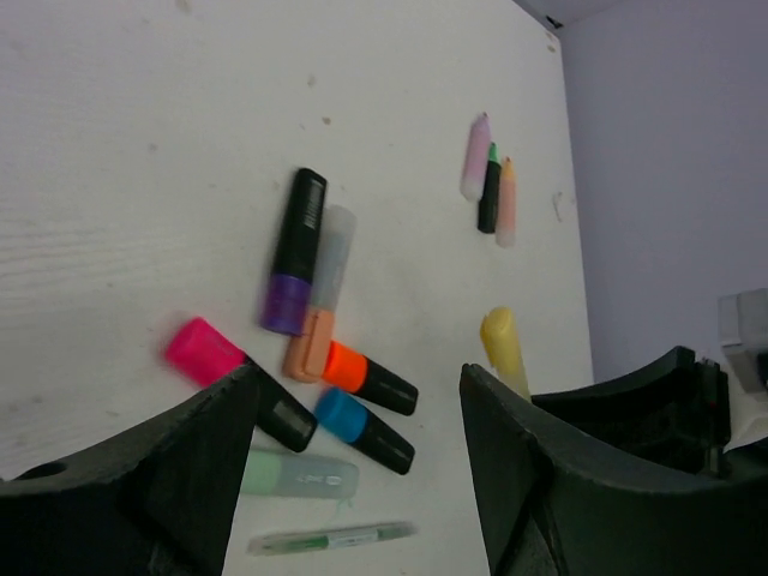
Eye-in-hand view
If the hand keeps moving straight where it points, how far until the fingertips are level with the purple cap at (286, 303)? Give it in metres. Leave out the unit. 0.10
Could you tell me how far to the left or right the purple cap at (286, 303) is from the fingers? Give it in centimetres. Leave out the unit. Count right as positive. -5
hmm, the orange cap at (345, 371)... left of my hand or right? left
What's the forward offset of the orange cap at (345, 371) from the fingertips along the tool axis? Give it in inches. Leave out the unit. 3
